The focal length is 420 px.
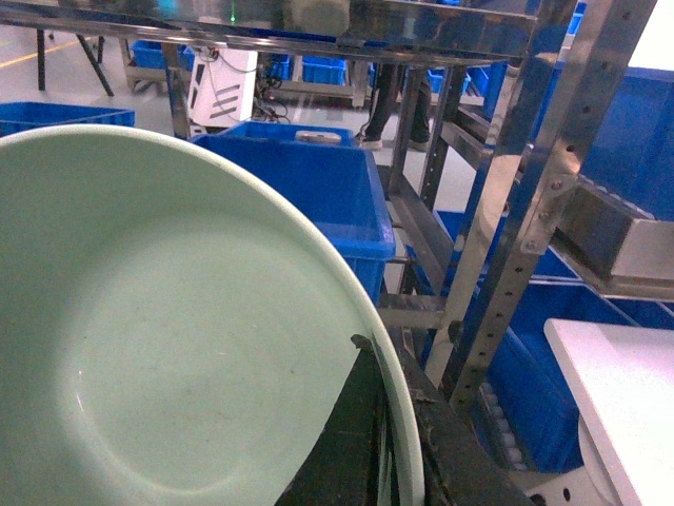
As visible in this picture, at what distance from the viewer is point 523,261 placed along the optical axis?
0.66 metres

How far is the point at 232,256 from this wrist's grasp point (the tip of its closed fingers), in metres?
0.04

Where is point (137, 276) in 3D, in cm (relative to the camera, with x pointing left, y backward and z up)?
(5.6, -11.2, -0.4)

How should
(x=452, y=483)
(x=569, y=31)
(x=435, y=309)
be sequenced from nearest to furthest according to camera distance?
1. (x=452, y=483)
2. (x=569, y=31)
3. (x=435, y=309)

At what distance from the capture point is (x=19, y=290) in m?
0.11

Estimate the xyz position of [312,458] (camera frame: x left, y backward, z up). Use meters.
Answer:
(0.005, -0.066, -0.030)

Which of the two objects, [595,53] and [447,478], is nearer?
[447,478]

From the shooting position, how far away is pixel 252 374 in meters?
0.11

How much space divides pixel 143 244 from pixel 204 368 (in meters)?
0.04

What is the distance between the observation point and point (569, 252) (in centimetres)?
59.9

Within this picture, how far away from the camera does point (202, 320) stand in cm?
11.3

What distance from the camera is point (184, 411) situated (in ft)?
0.38

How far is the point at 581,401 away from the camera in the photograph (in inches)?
19.65

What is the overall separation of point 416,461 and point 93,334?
0.10 m

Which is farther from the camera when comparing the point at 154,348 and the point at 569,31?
the point at 569,31

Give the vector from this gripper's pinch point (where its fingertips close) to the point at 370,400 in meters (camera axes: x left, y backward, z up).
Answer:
(0.005, 0.025, -0.002)

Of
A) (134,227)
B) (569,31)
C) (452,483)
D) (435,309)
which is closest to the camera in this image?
(452,483)

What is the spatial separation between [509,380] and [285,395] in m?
0.93

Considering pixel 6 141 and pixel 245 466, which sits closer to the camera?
pixel 6 141

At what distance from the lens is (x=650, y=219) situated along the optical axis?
46.5 centimetres

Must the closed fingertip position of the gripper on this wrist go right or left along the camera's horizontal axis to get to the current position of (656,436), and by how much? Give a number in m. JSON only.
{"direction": "right", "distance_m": 0.322}

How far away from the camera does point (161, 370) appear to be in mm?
117

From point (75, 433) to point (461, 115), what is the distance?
1.14 m

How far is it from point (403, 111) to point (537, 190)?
674 millimetres

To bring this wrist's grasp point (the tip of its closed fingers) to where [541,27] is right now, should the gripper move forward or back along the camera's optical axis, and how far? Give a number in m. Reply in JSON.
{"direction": "forward", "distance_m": 0.340}

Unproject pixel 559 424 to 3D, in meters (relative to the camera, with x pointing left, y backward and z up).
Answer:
(-0.378, -0.753, -0.287)

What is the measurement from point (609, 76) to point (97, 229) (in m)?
0.57
